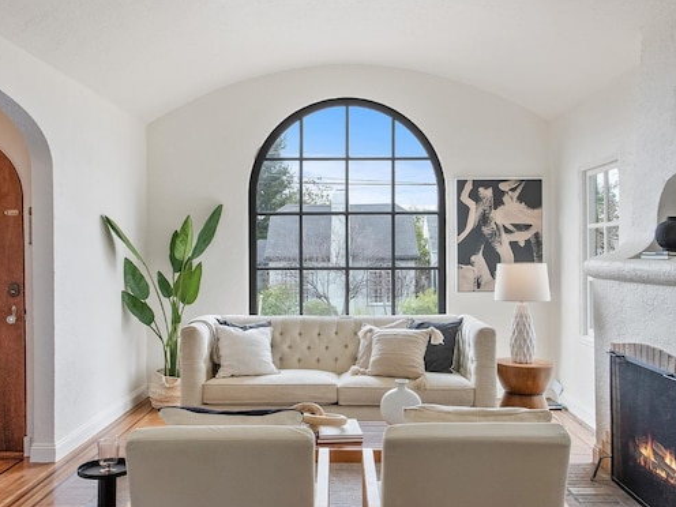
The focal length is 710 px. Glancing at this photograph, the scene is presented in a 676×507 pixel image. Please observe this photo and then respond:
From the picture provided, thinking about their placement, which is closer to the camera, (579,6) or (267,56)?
(579,6)

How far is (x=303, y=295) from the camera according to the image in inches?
265

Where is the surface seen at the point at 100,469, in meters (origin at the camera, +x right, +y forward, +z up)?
(-0.88, 2.63, -0.80)

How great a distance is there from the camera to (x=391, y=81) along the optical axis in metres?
6.64

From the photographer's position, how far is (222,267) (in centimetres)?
662

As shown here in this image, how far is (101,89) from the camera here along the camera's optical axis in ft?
17.5

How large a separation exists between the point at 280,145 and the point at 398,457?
4901 mm

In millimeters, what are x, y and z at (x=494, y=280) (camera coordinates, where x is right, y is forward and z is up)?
(1428, 6528, -243)

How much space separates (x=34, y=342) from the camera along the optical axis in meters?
4.55

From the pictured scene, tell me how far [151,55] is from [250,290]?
7.95ft

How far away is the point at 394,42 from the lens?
5745 mm

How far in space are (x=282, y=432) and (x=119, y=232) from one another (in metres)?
3.89

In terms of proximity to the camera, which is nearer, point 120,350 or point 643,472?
point 643,472

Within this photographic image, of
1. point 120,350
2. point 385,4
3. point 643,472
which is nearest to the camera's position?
point 643,472

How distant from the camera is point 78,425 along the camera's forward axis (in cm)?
493

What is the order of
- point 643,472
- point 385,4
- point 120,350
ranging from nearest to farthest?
point 643,472
point 385,4
point 120,350

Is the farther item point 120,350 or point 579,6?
point 120,350

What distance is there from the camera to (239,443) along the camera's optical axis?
213 cm

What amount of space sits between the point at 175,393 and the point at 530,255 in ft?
11.0

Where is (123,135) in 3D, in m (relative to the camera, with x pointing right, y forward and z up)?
(-1.81, 6.02, 0.99)

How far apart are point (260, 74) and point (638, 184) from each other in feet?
12.2

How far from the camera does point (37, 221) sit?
15.1 feet

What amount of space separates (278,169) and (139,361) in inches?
85.6
